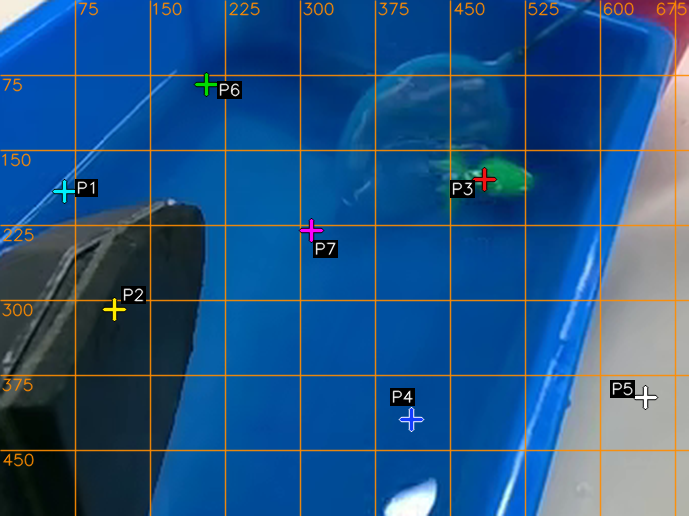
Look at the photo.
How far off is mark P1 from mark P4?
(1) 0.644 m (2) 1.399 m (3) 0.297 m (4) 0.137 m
(4)

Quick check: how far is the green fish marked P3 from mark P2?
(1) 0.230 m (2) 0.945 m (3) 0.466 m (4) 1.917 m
(1)

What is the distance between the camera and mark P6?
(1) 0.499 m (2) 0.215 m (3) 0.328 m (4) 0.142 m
(3)

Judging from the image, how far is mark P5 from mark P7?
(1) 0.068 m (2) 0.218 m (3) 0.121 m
(3)

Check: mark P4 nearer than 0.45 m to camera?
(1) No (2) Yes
(2)

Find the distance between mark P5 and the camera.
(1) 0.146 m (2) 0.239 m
(2)

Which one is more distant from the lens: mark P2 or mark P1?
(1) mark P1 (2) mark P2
(1)

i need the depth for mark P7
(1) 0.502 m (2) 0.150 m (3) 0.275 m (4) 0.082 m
(3)

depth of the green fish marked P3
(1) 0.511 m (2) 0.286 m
(2)

